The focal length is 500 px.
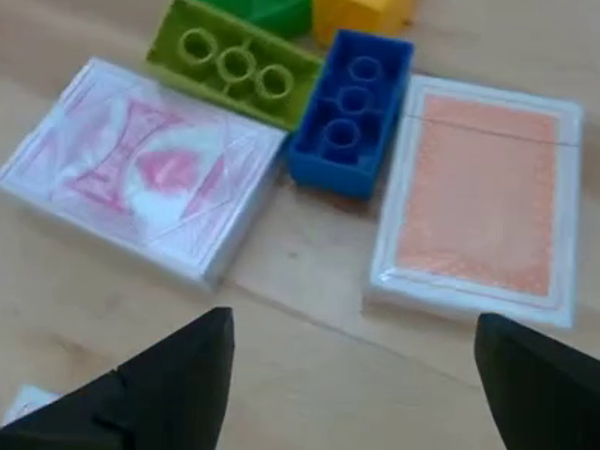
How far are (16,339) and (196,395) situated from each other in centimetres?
13.3

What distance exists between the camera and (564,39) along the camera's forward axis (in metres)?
0.230

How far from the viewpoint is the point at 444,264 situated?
0.167m

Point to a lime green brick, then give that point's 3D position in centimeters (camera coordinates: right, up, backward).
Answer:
(236,61), at (-2.5, 6.5, -20.3)

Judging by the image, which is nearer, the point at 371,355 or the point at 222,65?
the point at 371,355

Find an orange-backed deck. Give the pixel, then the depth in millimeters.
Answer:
(479, 205), 176 millimeters

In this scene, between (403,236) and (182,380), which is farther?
(403,236)

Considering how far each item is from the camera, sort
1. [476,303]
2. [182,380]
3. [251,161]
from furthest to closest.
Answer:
1. [251,161]
2. [476,303]
3. [182,380]

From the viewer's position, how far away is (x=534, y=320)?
0.520ft

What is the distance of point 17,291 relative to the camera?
189 millimetres

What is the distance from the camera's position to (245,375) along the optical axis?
172 mm

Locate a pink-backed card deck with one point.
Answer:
[146,167]

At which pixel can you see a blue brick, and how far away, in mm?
[352,109], 201 mm

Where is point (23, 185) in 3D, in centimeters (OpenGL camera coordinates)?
(-10.2, 1.4, -18.7)

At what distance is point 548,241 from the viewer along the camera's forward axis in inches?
6.67

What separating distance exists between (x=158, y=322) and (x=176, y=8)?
0.392 feet

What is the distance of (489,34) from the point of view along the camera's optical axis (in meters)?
0.233

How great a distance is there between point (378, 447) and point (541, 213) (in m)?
0.098

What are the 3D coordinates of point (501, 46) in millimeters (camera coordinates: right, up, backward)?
(92, 82, -230)

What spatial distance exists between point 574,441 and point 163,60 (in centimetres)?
18.1

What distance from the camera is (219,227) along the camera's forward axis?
0.177 m
